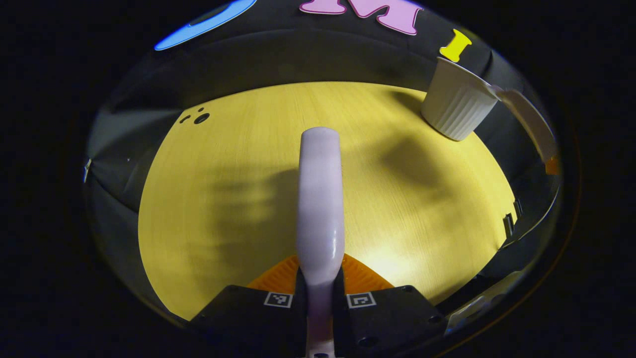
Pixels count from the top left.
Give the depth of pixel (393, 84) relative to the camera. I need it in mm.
around 448 mm
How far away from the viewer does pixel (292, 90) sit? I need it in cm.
around 38.3 cm
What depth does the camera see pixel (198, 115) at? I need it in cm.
around 32.2 cm
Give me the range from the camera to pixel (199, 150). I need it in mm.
around 260 mm
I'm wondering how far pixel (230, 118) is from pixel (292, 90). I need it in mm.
around 200 mm
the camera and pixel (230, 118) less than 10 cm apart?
no
